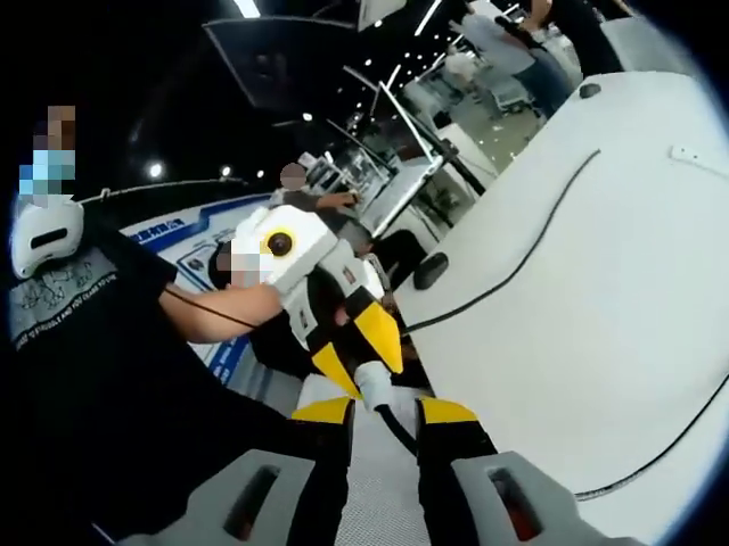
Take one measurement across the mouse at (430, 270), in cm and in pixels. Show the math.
True span ~ 9.5 cm
Endpoints: (414, 286), (446, 255)
Span in the image = sqrt((446 - 414)**2 + (286 - 255)**2) = 45 px
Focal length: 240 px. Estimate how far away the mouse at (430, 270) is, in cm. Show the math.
Distance = focal length * true span / span in the image = 240 * 9.5 / 45 = 50.7 cm
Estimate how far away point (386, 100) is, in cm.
46.7
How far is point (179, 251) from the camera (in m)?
1.55
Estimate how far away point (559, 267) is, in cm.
26.0
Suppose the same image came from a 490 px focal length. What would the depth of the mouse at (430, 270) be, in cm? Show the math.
Distance = focal length * true span / span in the image = 490 * 9.5 / 45 = 103.4 cm
